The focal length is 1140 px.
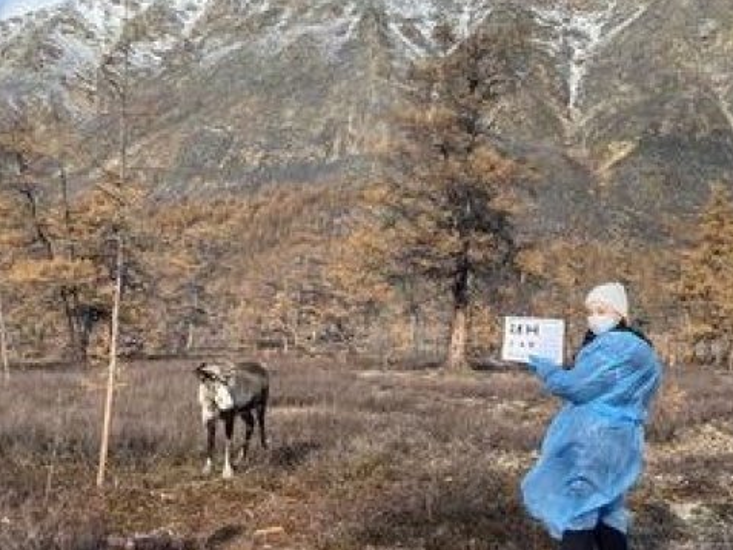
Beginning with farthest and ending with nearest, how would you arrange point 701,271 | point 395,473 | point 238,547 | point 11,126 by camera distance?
point 701,271
point 11,126
point 395,473
point 238,547

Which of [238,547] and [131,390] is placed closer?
[238,547]

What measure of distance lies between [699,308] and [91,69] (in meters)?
50.4

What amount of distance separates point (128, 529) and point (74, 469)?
2789 mm

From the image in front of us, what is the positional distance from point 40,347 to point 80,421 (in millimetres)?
43661

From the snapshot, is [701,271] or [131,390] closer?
[131,390]

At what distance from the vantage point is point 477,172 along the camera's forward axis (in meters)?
35.7

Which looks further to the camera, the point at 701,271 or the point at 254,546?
the point at 701,271

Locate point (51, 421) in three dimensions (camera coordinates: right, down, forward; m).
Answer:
(-4.02, 1.88, 14.34)

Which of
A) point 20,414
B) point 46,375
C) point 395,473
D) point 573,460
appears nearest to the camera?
point 573,460

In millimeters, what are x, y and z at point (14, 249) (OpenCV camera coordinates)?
(-13238, -950, 42061)

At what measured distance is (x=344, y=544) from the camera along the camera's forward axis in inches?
325

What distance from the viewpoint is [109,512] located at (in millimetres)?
9268

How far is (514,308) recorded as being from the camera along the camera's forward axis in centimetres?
3893

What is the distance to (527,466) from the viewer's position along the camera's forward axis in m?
13.4

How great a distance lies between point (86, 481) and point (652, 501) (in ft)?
17.7

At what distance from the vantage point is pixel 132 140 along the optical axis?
12007 millimetres

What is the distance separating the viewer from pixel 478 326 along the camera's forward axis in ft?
158

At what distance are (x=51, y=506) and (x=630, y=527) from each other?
475cm

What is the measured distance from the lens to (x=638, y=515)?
1033 cm

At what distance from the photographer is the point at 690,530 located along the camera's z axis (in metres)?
9.95

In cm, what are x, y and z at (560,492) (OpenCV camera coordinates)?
(113, 128, 682)

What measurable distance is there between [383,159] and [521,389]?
13.1 meters
